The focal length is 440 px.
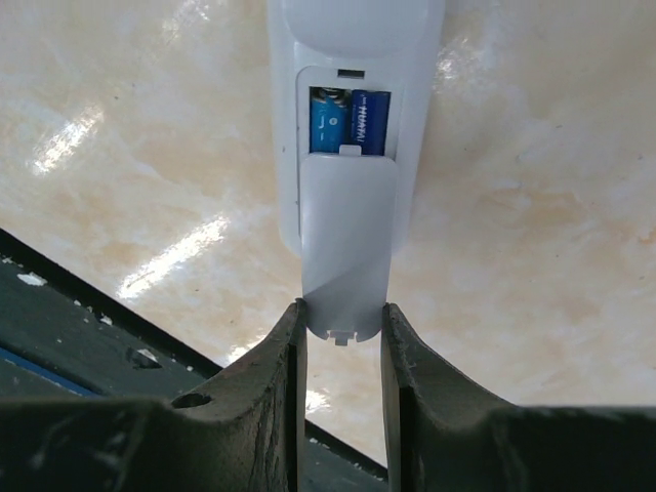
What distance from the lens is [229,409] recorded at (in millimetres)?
65

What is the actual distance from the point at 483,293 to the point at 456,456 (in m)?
0.153

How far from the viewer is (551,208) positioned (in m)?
0.158

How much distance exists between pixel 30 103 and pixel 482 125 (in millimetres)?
143

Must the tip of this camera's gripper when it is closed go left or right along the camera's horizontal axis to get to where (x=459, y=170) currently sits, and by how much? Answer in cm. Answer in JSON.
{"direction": "right", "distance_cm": 3.9}

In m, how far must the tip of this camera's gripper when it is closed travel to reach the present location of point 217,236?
0.063

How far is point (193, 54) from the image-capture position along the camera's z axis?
13.1 centimetres

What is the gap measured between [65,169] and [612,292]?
0.223 metres

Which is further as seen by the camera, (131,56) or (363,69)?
(131,56)

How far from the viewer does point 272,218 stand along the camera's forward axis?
6.68 inches

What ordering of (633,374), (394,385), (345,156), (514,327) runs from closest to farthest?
(394,385)
(345,156)
(514,327)
(633,374)

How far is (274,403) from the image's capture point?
73mm

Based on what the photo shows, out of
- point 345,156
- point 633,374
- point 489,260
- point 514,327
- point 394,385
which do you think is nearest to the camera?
point 394,385

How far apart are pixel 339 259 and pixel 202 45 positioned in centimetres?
7.3

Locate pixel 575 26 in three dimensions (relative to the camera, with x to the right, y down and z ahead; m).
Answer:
(0.069, -0.061, 0.118)

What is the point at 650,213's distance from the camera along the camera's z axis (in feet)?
0.513

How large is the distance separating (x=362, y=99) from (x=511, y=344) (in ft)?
0.510

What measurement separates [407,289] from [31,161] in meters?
0.149

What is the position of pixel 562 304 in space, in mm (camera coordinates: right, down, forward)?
(105, 27, 192)

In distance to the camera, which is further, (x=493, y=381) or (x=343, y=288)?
(x=493, y=381)

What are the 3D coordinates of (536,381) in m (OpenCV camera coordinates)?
(0.114, 0.074, 0.233)

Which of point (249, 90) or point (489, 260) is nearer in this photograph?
point (249, 90)

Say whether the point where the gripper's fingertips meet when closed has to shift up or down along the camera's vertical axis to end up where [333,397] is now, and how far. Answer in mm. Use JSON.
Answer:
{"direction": "down", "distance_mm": 65}

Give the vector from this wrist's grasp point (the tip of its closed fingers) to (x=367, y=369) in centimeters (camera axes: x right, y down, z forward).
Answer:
(1.4, 4.4, 8.4)

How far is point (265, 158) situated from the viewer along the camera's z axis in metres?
0.153

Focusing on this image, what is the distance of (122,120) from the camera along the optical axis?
0.483ft

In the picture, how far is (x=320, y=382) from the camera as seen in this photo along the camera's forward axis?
244 mm
